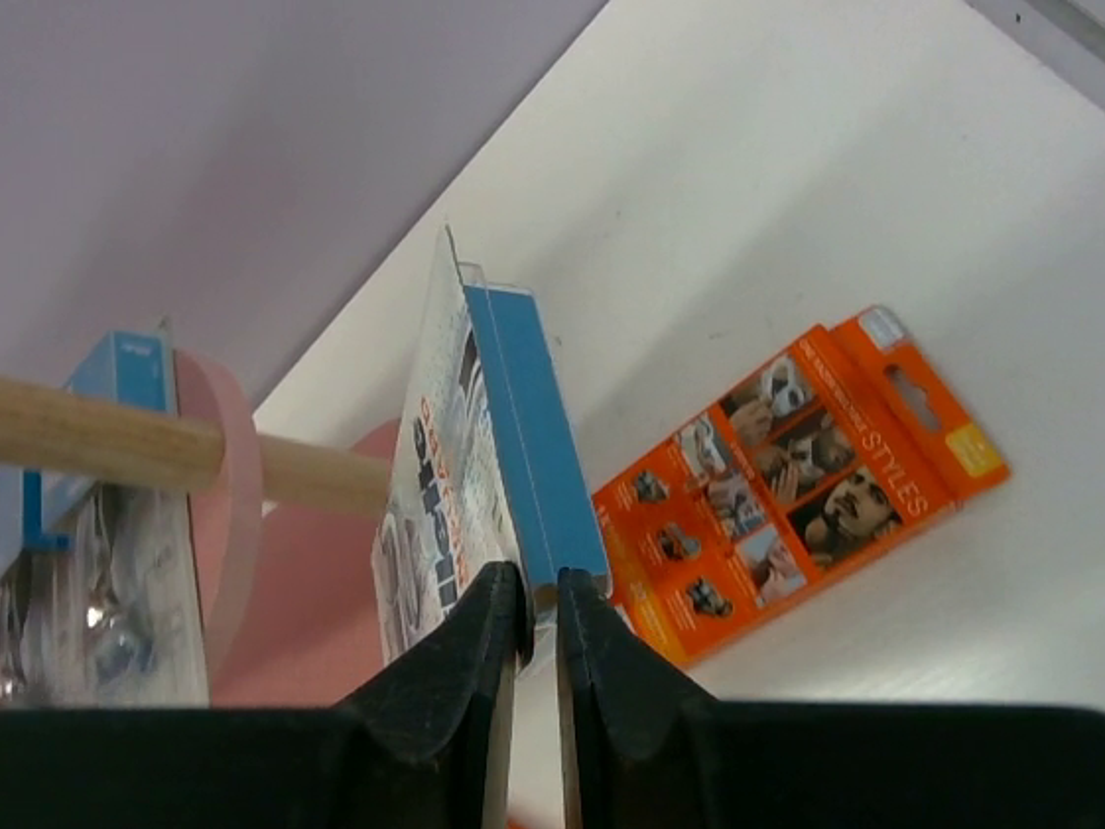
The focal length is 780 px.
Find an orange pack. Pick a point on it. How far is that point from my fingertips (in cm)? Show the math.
Where the fingertips would meet: pixel (524, 567), depth ≈ 14.9 cm
Orange pack: pixel (844, 447), depth ≈ 32.8 cm
Forward = object depth − fingertip depth = 32.8 − 14.9 = 17.9 cm
Right of the fingertips ≈ 13.2 cm
Down from the fingertips ≈ -2.8 cm
Straight-line distance = √(forward² + right² + down²) = √(17.9² + 13.2² + (-2.8)²) = 22.4 cm
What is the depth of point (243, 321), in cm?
59.1
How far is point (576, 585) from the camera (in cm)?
12.5
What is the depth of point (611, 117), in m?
0.470
